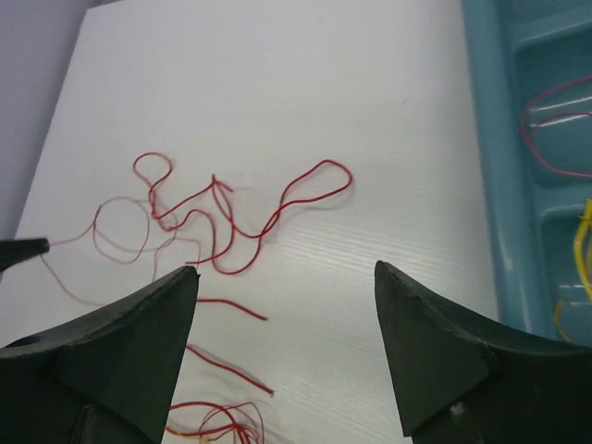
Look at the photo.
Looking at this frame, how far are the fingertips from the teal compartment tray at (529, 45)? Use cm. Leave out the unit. 23.4
